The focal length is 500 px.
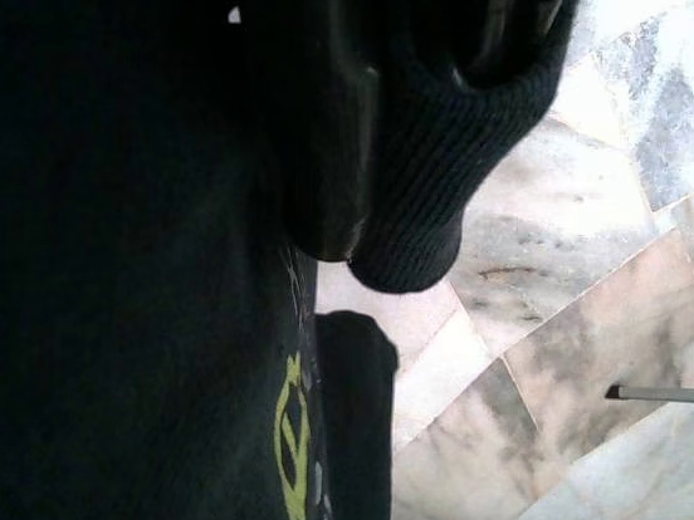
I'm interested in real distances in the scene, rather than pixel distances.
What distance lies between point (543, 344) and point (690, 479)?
47.0 cm

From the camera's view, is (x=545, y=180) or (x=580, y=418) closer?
(x=545, y=180)

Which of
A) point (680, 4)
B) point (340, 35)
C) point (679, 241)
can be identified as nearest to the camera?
point (340, 35)

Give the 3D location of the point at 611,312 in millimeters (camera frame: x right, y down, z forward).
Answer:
(423, 83, 793)

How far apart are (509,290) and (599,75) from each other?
12.44 inches

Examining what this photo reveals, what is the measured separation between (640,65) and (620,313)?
371 millimetres

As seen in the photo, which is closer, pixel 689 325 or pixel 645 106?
pixel 645 106

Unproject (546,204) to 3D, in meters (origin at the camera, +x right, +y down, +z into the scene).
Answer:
(0.284, -0.080, 0.716)

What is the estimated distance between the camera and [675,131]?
69.3cm

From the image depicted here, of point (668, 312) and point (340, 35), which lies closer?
point (340, 35)

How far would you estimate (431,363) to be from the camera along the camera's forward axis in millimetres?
801

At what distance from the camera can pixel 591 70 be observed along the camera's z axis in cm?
65.4

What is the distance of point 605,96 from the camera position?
0.667 m

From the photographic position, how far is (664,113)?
26.87 inches

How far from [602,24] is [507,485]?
76.6 centimetres

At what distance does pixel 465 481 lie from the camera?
89.9 centimetres

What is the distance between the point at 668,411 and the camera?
878 mm

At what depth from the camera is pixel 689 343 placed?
0.829 m

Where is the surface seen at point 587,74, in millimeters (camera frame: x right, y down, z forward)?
(313, -241, 655)

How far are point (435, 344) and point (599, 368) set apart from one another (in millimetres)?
293

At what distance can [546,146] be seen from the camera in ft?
2.244

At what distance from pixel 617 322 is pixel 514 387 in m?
0.196

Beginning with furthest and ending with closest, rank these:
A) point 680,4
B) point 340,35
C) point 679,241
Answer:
point 679,241 > point 680,4 > point 340,35
